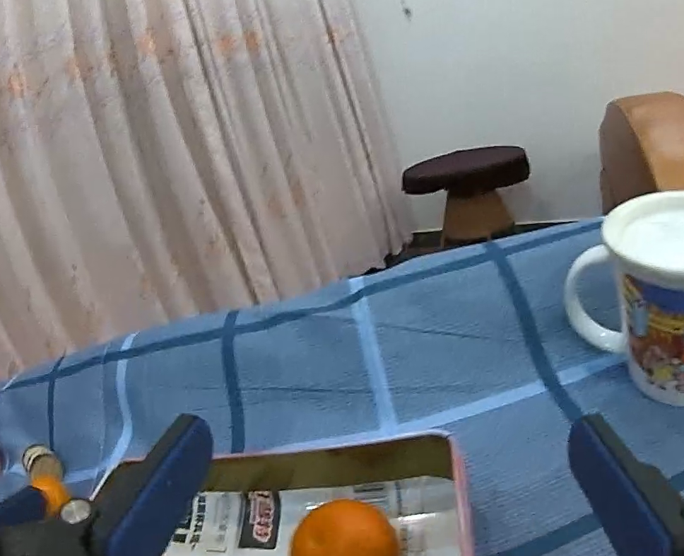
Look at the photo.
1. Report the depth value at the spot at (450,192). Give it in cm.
around 197.9 cm
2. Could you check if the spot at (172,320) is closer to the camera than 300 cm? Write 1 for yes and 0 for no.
1
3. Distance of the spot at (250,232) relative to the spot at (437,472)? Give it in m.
around 1.437 m
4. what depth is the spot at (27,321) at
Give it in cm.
around 91.2 cm
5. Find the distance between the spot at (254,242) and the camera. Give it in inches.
around 61.6 in
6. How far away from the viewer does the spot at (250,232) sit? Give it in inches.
around 61.1 in
